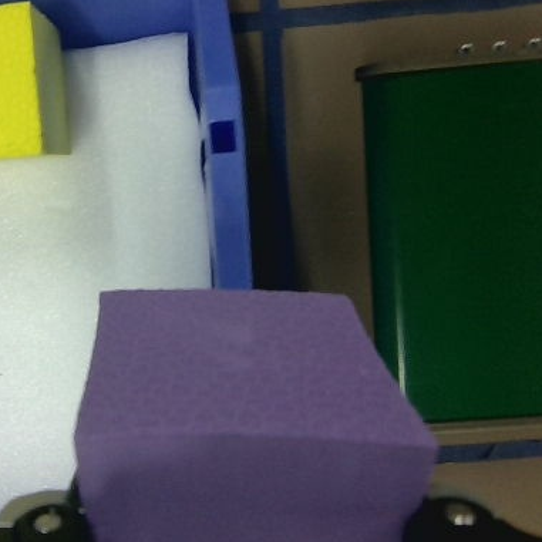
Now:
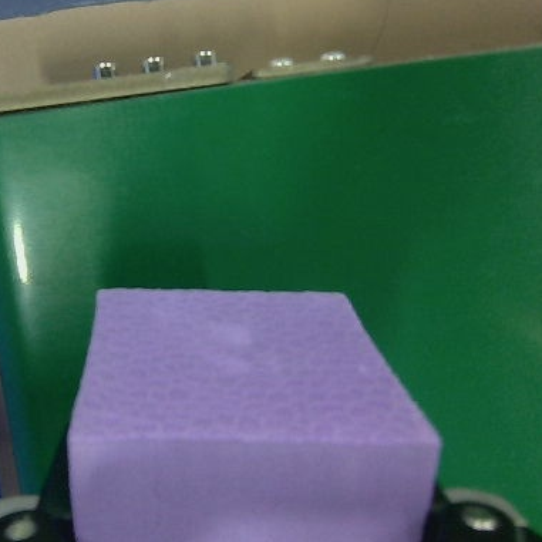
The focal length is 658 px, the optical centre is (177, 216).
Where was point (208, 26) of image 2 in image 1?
[486, 32]
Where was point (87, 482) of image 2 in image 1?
moved
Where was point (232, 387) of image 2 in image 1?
moved
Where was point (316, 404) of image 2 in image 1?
moved
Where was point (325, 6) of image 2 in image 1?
out of view
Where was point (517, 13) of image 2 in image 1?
out of view
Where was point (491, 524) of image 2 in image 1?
on the gripper
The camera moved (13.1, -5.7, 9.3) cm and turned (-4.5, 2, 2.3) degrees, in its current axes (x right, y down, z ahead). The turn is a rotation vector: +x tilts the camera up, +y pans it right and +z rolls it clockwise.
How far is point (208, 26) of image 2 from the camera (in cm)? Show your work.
Same point in image 1: (486, 32)
Lens distortion: small
Corrected for the turn = (486, 32) rotated by (4.5, -2, -2.3) degrees = (457, -34)
Disparity in x = 457 − 208 = 249 px
Pixels from centre = 457 − 177 = 280 px
Depth = (focal length × move right − pixels from centre × move ahead) / disparity = (658 × 13.1 − 280 × 9.3) / 249 = (8619.8 − 2604) / 249 = 6015.8 / 249 = 24.2 cm
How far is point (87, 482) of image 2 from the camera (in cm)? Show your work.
Same point in image 1: it moved, so can't triangulate
Estimated depth ≈ 11.0 cm
